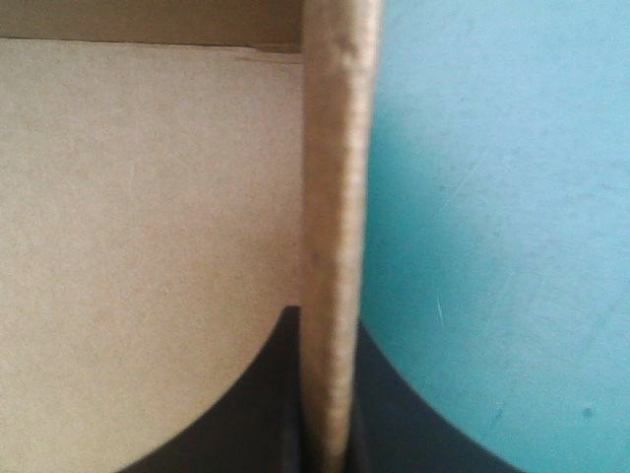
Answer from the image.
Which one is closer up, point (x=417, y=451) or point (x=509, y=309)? point (x=417, y=451)
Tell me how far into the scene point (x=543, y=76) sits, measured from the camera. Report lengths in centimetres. 20.7
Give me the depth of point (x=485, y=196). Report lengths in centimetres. 21.7
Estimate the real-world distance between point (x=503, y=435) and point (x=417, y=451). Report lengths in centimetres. 18.8
